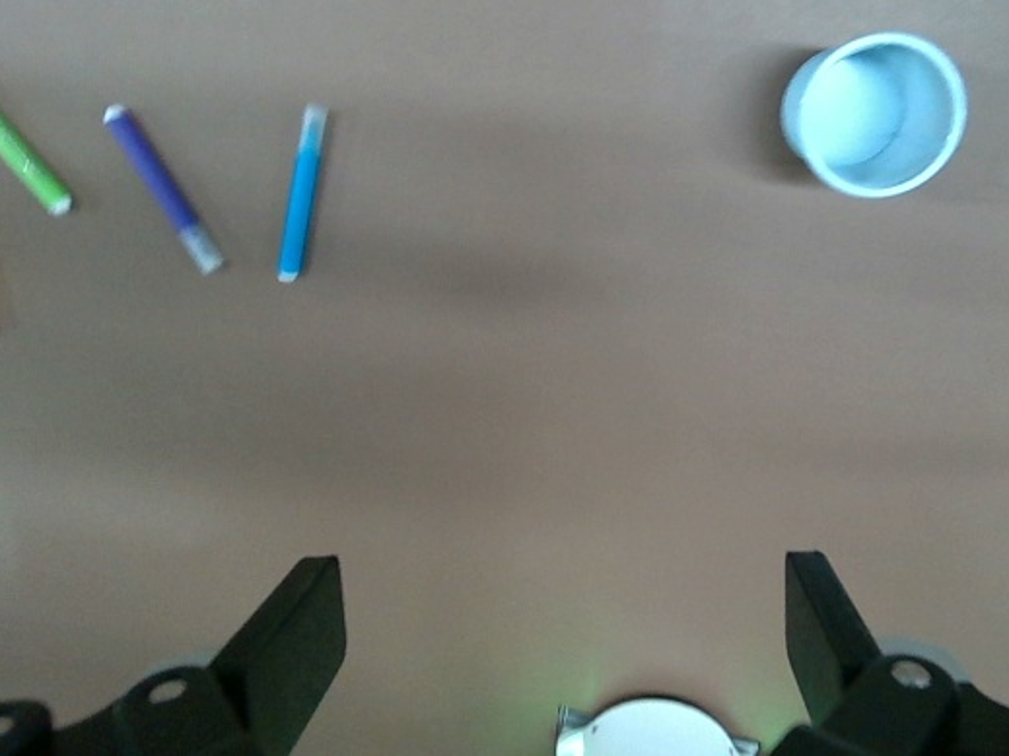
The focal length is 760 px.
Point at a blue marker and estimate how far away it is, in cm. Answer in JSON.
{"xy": [302, 193], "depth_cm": 54.7}
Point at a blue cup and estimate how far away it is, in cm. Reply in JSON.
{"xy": [875, 111], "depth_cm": 50.4}
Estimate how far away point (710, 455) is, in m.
0.599
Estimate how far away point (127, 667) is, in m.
0.722
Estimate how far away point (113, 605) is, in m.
0.700
